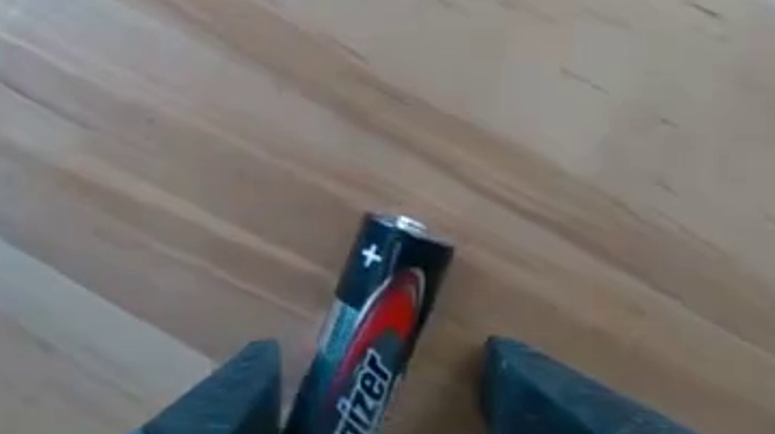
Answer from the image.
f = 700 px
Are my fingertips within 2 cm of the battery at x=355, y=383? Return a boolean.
True
